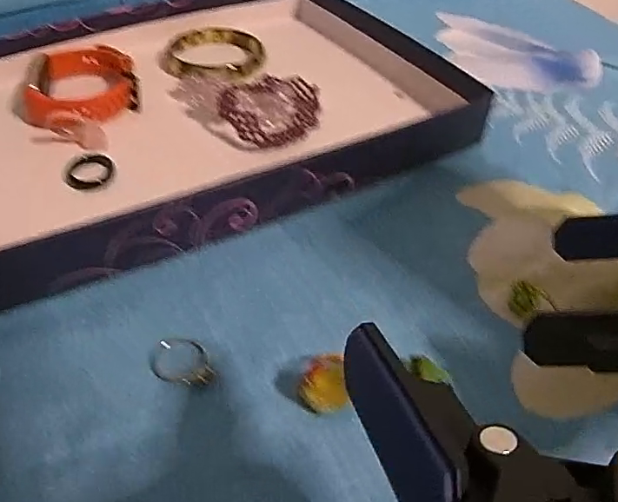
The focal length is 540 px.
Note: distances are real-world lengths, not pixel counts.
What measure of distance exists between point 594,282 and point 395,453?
169 mm

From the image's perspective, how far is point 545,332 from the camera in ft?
0.506

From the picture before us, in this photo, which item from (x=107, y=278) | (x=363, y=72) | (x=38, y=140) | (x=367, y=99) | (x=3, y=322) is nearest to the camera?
(x=3, y=322)

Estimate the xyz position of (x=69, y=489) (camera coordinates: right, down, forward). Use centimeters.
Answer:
(-6.4, 7.2, 13.4)

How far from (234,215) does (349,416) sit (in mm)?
88

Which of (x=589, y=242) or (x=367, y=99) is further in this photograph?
(x=367, y=99)

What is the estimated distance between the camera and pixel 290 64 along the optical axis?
0.320 m

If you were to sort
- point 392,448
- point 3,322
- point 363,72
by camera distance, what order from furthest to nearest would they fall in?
point 363,72 → point 3,322 → point 392,448

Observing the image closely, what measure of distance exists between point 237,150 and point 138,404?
0.138 m

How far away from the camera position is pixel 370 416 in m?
0.107

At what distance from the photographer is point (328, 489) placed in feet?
0.488

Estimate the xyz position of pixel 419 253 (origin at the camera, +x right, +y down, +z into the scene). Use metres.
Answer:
(0.046, 0.002, 0.221)

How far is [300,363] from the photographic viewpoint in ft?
0.584

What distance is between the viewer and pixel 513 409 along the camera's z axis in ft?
0.571

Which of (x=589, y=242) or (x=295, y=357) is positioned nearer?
(x=295, y=357)

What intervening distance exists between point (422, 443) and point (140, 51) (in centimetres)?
30.2

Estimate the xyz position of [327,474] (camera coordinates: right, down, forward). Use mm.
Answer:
(9, 67, 152)

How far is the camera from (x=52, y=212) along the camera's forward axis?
20.8 centimetres

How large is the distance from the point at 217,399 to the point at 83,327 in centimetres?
5.5

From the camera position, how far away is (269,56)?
0.325 meters

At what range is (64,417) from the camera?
5.89 inches
